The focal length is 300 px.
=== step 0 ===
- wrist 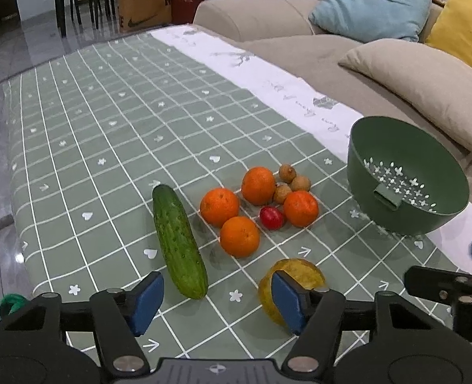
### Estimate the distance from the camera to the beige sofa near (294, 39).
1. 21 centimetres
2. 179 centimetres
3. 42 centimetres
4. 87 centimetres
4

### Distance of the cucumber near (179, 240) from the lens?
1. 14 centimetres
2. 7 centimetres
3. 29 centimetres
3

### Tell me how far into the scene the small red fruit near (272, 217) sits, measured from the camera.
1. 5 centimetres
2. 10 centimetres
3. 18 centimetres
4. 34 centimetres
4

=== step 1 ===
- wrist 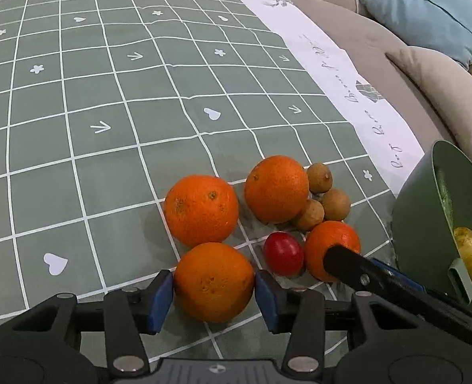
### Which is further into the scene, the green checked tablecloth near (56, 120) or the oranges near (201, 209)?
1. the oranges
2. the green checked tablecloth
2

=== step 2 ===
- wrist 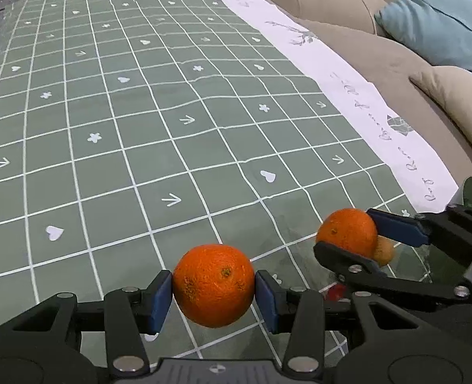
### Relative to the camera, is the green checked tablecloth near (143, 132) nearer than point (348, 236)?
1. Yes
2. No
2

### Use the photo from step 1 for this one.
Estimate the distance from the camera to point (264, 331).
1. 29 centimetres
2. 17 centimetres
2

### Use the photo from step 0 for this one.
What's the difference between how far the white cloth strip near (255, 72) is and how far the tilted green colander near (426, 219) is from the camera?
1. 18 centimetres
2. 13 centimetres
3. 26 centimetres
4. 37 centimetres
4

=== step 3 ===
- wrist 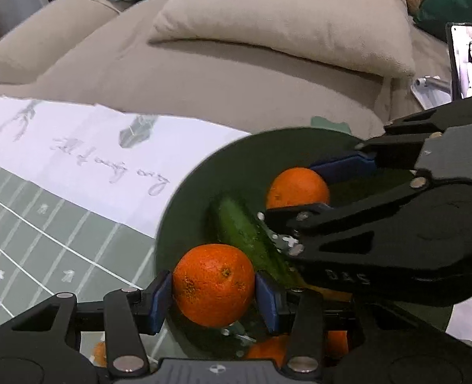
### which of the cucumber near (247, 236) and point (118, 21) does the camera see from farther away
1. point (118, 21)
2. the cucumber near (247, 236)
1

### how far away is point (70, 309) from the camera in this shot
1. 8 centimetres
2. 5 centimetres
1

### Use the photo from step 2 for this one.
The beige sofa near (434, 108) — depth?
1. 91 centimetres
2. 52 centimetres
2

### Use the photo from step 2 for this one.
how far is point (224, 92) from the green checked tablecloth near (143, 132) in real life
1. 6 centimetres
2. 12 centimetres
2

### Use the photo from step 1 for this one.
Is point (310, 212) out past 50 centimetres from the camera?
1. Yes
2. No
2

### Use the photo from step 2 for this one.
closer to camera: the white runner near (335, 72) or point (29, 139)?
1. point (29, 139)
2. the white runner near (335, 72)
1

